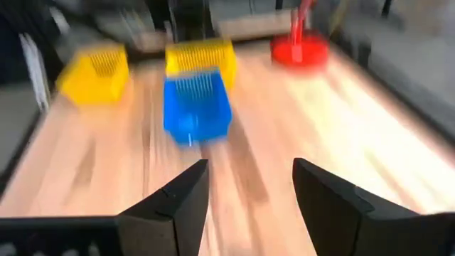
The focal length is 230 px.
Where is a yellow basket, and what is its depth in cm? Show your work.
Pixel: (197, 56)
Edge pixels: (166, 64), (235, 64)
Apparent size = 235 - 166 = 69 px
Physical size ≈ 15.6 cm
Depth = focal length · physical size / apparent size = 230 · 15.6 / 69 = 52.0 cm
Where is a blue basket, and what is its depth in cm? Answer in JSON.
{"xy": [197, 114], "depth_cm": 48.0}
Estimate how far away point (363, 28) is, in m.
2.67
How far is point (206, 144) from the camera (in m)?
0.42
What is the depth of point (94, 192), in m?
0.36
